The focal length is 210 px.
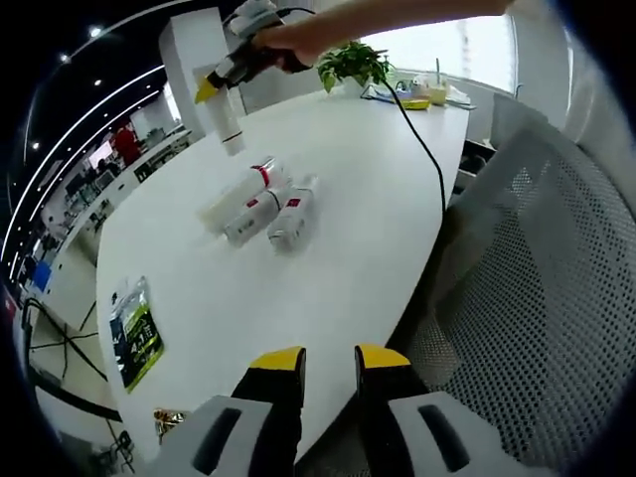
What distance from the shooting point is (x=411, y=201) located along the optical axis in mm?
262

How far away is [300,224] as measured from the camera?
241 millimetres

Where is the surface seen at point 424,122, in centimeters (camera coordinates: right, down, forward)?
(29.2, -38.6, 49.6)

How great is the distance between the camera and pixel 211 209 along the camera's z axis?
269 mm

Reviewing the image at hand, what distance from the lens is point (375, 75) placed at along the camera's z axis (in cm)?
84.0

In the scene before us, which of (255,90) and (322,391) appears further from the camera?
(255,90)

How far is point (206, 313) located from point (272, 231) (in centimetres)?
12.0

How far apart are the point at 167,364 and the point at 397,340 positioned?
9.61 inches

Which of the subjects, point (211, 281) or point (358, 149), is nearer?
point (211, 281)

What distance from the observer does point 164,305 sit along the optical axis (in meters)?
0.21

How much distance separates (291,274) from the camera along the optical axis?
214 millimetres

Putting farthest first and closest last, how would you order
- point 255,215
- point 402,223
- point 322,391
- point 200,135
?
point 200,135 > point 255,215 > point 402,223 > point 322,391

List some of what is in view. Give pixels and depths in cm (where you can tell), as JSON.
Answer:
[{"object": "green packet", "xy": [133, 334]}, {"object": "white tube", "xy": [228, 121], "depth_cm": 27.6}, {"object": "mesh chair", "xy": [527, 298]}, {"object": "white desk", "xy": [368, 199], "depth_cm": 27.5}, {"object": "potted plant", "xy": [354, 64]}]

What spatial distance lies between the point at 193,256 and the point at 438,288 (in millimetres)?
312

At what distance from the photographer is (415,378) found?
0.07 m

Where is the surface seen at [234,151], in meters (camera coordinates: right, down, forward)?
(-0.167, -0.177, 0.317)

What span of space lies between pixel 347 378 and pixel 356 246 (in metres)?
0.13

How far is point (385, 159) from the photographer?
34.7 centimetres
